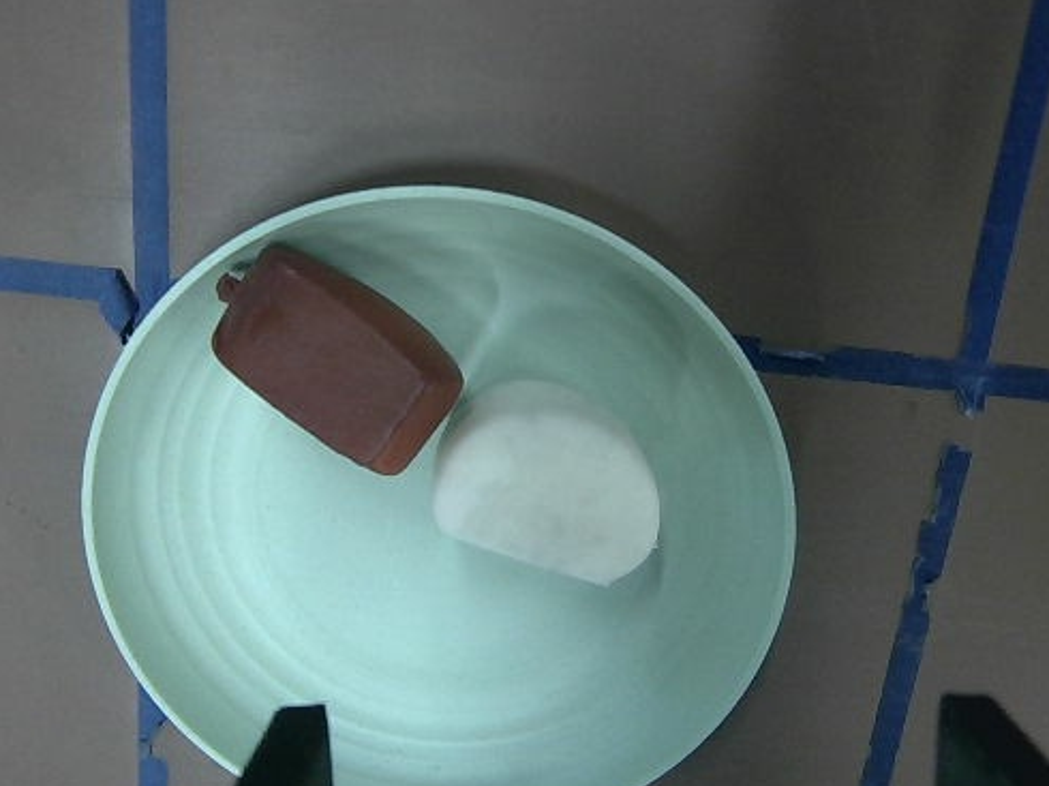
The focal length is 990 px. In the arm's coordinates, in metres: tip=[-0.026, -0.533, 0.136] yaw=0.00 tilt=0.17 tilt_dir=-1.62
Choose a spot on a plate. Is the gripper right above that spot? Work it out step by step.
Plate: pixel (504, 694)
Spot straight below the gripper: (600, 486)
Gap right in the picture: about -0.029 m
Gap up in the picture: about -0.085 m
Picture right, in the arm's axes = (cos(yaw), sin(yaw)) = (cos(0.00), sin(0.00)) = (1.000, 0.000)
Picture up, in the arm's axes = (-sin(yaw), cos(yaw)) = (0.000, 1.000)
Move = gap right * picture right + gap up * picture up = -0.029 * (1.000, 0.000) + (-0.085) * (0.000, 1.000) = (-0.029, -0.085) m
Goal = tip + move = (-0.026, -0.533) + (-0.029, -0.085) = (-0.055, -0.618) m
Distance to move = sqrt((-0.029)^2 + (-0.085)^2) = 0.090 m
Lined up (within 0.02 m)? 0.090 >= 0.02, so no
